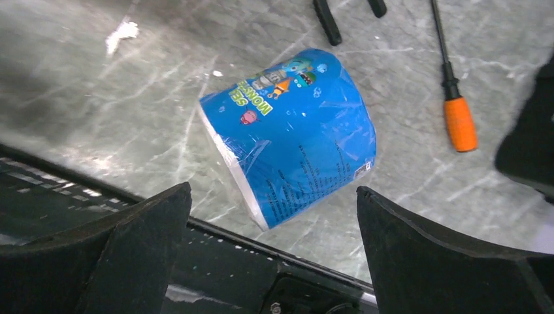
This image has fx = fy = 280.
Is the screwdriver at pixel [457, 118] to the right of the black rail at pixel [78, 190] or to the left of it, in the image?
Right

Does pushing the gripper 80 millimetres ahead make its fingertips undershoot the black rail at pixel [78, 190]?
Nope

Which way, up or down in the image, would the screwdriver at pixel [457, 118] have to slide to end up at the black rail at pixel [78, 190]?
Down

